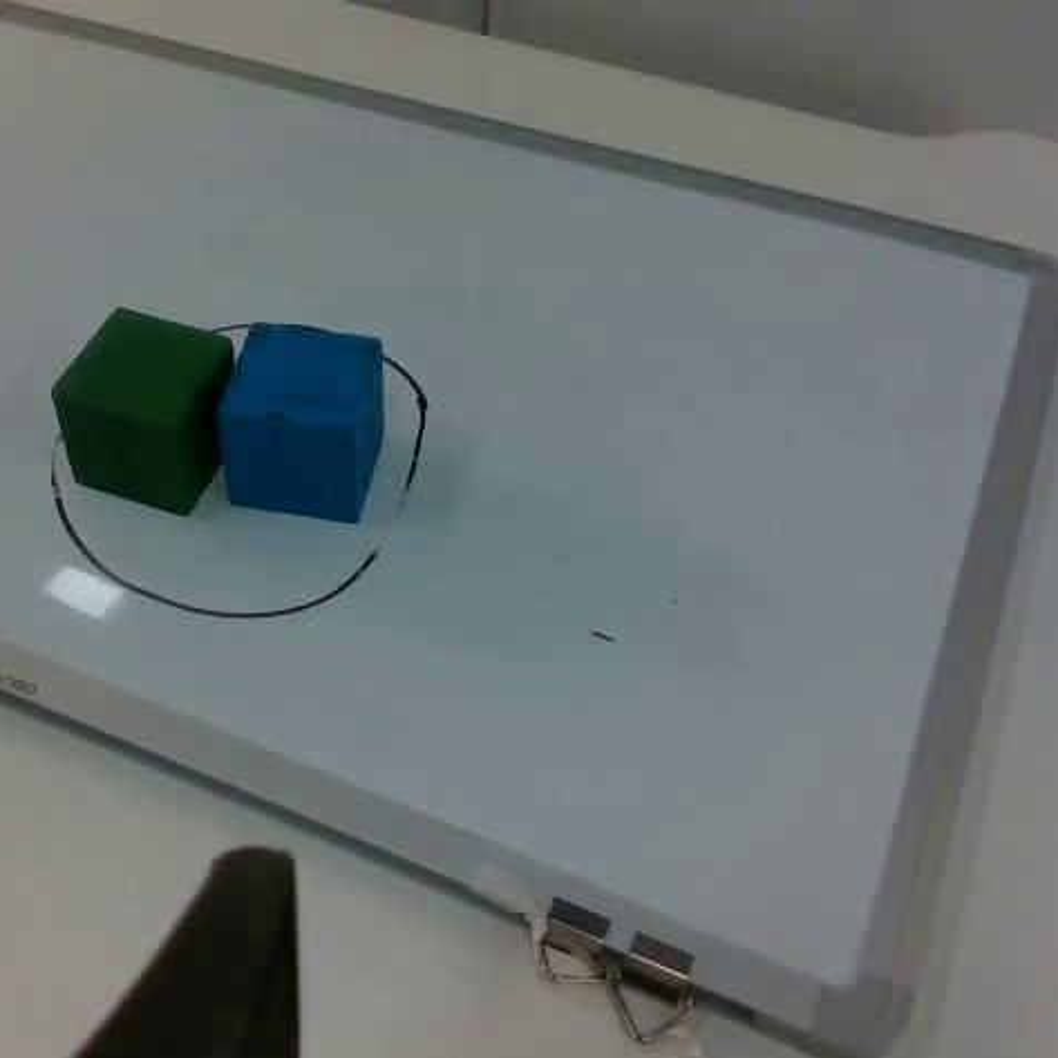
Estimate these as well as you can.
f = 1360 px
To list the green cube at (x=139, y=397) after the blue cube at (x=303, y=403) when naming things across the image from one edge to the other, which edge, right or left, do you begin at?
right
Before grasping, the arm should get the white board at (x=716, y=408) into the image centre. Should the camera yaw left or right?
right
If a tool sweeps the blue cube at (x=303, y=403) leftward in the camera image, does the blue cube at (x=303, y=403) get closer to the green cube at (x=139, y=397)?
yes
